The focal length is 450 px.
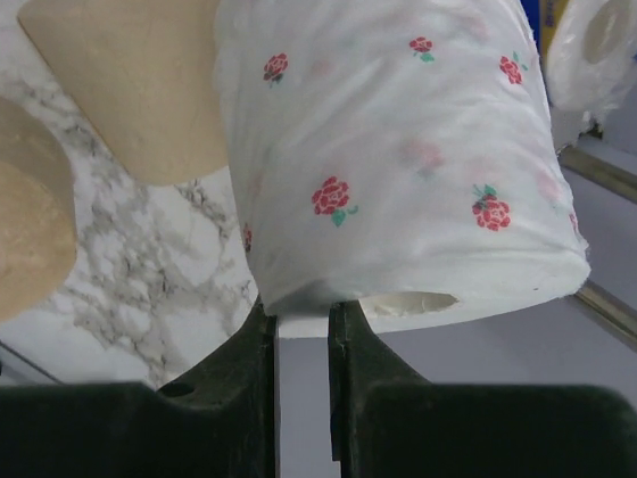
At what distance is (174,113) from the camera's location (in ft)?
0.810

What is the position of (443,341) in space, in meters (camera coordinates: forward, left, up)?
(0.501, -0.141, -0.116)

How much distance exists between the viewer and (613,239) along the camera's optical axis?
523 millimetres

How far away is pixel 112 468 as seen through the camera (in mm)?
41

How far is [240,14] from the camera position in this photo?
139 millimetres

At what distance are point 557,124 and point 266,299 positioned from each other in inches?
18.01

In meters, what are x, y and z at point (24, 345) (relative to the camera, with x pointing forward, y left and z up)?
(0.393, 0.256, -0.093)

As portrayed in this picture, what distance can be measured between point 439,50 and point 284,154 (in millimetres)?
50

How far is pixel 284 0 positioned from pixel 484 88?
0.063m

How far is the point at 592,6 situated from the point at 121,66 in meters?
0.266

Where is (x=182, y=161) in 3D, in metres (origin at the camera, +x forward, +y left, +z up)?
(0.266, 0.080, 0.046)

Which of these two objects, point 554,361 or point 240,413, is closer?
point 240,413

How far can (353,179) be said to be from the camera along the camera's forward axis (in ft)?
0.370

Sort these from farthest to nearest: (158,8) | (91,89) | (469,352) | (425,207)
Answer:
(469,352), (91,89), (158,8), (425,207)

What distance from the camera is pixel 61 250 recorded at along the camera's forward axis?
0.832 feet

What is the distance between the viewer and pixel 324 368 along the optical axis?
20.66 inches

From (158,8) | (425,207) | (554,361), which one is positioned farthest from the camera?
(554,361)

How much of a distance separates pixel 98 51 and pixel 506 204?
20.6 cm

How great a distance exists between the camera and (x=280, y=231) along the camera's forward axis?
0.395ft

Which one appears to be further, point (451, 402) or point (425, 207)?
point (425, 207)

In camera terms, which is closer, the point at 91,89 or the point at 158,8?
the point at 158,8

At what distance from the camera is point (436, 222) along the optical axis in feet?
0.354

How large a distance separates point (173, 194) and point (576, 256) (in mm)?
330
